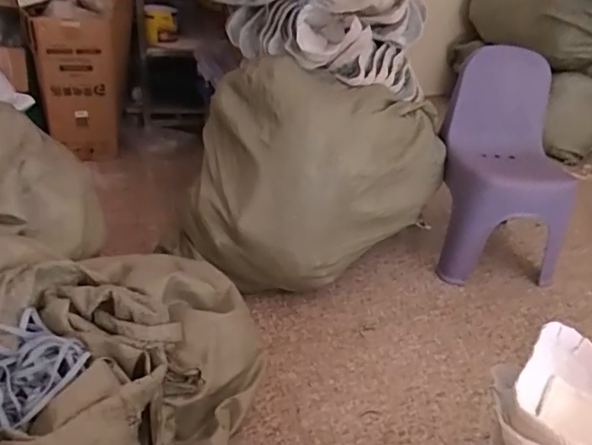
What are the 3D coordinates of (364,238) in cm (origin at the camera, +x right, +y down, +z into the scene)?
(16.6, 3.9, 127.0)

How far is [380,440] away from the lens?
1.01 m

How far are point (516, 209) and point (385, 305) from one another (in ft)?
1.37

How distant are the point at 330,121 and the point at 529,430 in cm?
79.0

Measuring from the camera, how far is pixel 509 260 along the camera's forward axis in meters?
1.53

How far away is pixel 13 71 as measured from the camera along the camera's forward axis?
5.917 feet

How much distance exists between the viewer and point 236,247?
1.26 m

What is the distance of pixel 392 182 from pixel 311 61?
33.6 cm

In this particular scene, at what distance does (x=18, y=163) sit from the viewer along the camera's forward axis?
96.1 cm

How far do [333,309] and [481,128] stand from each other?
635 mm

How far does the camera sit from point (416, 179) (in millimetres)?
1286

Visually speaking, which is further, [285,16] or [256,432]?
[285,16]

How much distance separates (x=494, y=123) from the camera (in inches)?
55.26

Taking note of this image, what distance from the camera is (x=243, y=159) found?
118.4 centimetres

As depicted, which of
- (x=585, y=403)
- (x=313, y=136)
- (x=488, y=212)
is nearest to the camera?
(x=585, y=403)

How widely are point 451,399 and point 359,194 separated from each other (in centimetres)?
48.5

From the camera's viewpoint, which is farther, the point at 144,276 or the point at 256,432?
the point at 256,432

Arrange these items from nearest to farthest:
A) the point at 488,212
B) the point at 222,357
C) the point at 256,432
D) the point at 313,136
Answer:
the point at 222,357, the point at 256,432, the point at 313,136, the point at 488,212

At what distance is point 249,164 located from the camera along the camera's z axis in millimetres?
1180

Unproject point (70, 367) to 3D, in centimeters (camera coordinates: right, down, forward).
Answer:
(-28.2, 18.1, 66.3)

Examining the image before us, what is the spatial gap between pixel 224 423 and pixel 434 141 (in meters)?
0.87

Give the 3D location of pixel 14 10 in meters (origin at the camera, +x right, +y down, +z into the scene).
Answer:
(-0.879, -0.662, 1.687)
